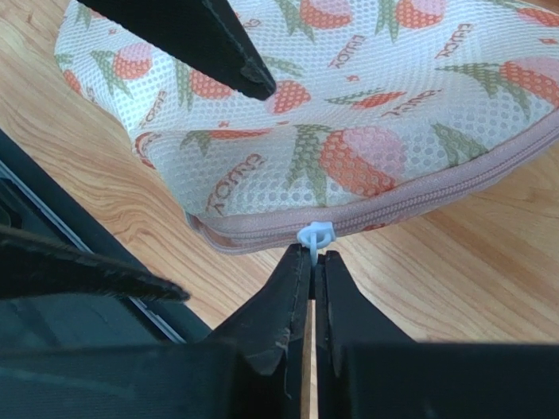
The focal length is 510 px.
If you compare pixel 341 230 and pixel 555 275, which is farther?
pixel 555 275

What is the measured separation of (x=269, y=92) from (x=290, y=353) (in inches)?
3.66

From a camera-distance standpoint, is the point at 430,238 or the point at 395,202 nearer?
the point at 395,202

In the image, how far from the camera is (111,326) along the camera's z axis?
345 mm

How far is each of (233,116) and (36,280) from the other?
0.405ft

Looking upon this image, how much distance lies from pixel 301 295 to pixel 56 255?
4.8cm

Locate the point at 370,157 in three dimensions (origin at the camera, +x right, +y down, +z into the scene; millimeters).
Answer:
(25, -14, 137)

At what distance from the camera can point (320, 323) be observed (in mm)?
93

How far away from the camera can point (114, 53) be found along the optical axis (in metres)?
0.26

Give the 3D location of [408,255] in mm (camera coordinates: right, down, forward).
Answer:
(66, 23, 259)

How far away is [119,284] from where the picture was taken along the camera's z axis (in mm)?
116

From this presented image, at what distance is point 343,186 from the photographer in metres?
0.14

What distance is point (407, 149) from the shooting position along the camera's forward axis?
0.14 metres

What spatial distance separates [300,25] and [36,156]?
26.1 cm

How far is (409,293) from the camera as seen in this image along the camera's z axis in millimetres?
256

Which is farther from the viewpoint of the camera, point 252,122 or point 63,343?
point 63,343

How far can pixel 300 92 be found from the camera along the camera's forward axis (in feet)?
0.68
